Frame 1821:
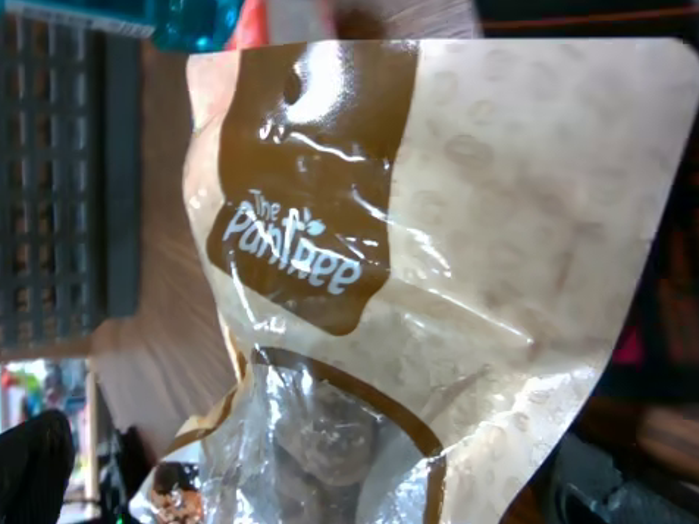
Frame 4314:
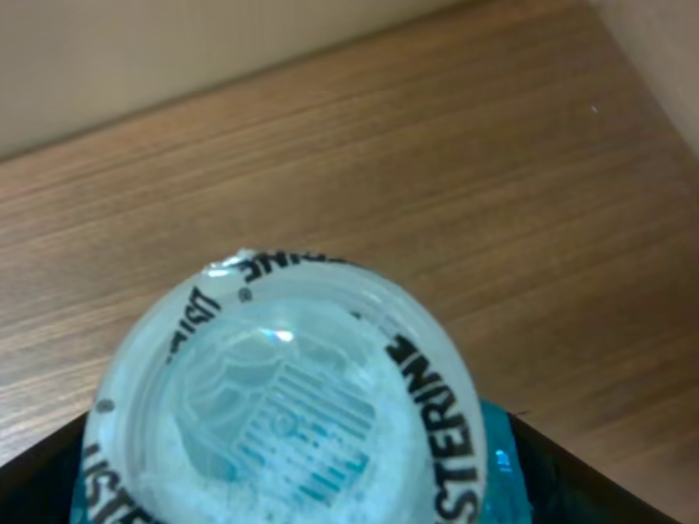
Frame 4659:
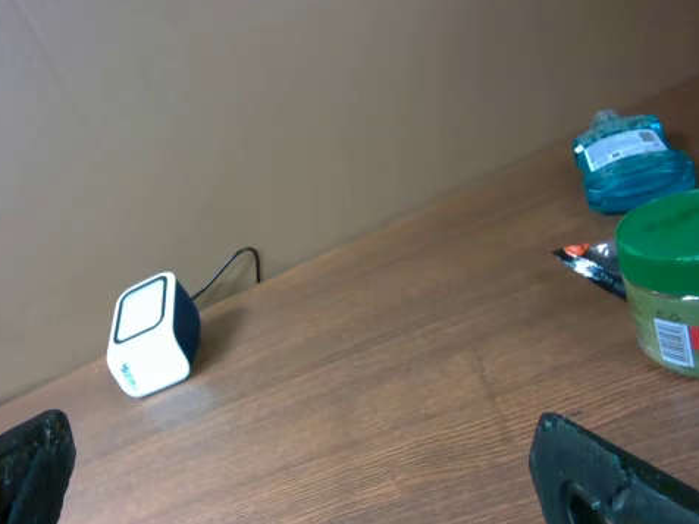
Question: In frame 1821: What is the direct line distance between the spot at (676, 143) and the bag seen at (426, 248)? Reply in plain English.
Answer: Looks like 4.2 cm.

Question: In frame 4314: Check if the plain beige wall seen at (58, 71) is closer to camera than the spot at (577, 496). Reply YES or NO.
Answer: NO.

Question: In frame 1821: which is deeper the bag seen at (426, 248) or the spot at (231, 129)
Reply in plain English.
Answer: The spot at (231, 129) is the farther one.

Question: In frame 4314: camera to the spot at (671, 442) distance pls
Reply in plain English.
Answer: The camera is 26.7 cm from the spot at (671, 442).

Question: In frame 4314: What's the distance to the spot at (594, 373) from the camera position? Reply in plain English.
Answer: Maybe 27.2 cm.

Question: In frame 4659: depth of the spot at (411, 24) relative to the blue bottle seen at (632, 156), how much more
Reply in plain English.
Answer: The spot at (411, 24) sits 10.7 cm further back.

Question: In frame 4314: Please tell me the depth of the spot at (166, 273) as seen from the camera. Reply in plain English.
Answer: Depth: 25.4 cm.

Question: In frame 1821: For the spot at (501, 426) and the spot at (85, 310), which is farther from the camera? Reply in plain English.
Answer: The spot at (85, 310) is further away.

